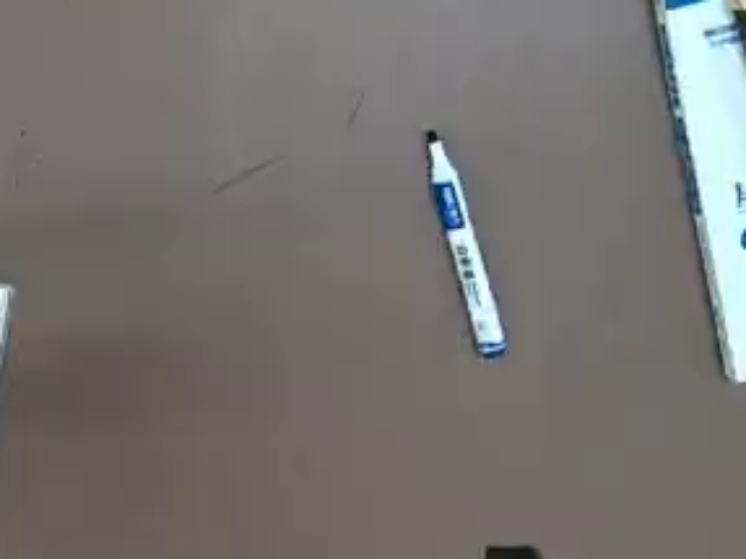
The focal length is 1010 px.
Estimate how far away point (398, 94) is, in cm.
57.9
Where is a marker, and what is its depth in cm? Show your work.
Pixel: (443, 178)
Opposite edges: (429, 131), (496, 358)
Apparent span = sqrt((496 - 429)^2 + (358 - 131)^2) = 237 px
Actual span ≈ 13.8 cm
Depth = focal length * actual span / apparent span = 1010 * 13.8 / 237 = 58.8 cm
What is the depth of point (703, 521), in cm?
60.6
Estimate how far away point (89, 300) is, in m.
0.595
